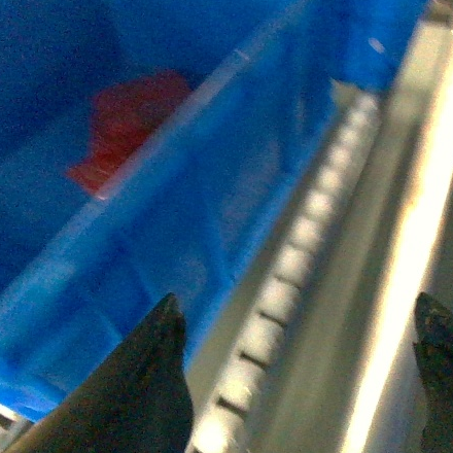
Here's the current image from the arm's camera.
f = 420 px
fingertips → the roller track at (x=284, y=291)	0.251 meters
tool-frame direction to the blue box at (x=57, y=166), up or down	down
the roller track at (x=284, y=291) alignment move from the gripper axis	0.011 meters to the right / 0.160 meters down
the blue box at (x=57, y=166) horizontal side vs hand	left
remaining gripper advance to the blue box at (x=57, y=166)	0.347 meters
